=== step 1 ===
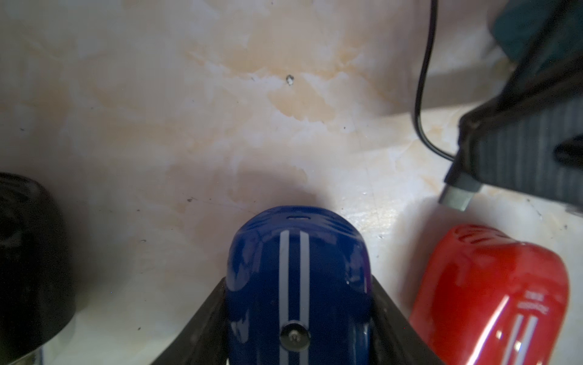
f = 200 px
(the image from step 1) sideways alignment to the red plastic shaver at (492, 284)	7.9 centimeters right
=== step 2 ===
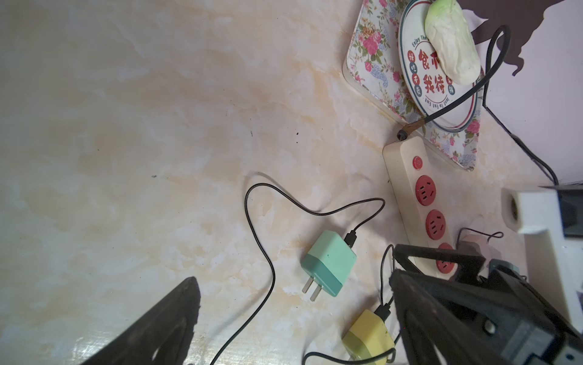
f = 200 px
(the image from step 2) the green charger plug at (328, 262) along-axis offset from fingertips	7.8 centimeters
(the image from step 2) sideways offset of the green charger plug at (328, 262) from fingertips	3.4 centimeters right
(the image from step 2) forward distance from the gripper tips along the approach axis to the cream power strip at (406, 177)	16.6 centimeters
